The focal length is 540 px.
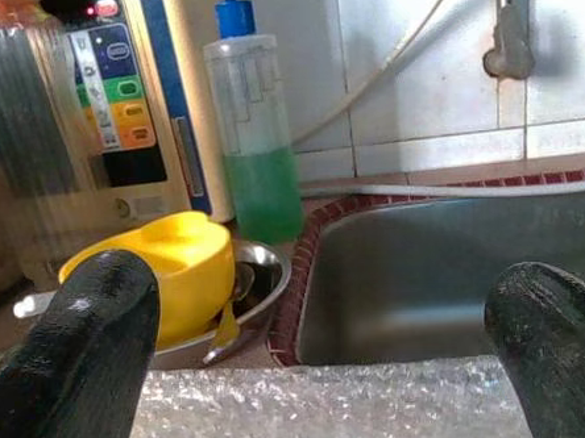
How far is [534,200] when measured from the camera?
1.738 feet

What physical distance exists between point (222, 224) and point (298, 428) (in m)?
0.304

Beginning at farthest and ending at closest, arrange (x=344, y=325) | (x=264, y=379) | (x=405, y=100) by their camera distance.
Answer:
(x=405, y=100)
(x=344, y=325)
(x=264, y=379)

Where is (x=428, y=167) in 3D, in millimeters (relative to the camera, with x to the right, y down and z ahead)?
(161, -60, 627)

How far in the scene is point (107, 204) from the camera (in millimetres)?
471

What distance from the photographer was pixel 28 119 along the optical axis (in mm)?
413

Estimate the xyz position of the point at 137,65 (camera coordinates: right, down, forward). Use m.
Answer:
(-0.129, -0.127, 0.445)

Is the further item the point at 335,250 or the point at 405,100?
the point at 405,100

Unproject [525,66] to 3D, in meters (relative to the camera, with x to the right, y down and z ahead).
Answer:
(0.221, -0.145, 0.509)

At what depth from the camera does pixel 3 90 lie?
1.316ft

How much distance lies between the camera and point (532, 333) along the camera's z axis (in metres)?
0.086

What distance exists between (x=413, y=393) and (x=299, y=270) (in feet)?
0.678

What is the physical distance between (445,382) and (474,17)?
459 millimetres

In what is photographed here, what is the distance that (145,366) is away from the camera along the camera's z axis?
93mm

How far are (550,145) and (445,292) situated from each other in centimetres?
20.8

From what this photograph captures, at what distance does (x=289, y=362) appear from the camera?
1.017ft

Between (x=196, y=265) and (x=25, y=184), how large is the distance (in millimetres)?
210

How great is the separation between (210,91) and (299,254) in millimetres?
156

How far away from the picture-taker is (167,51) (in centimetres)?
43.8

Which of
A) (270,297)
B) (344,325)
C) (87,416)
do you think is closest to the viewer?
(87,416)

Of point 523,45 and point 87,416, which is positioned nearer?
point 87,416

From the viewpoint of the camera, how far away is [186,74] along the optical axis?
442 millimetres
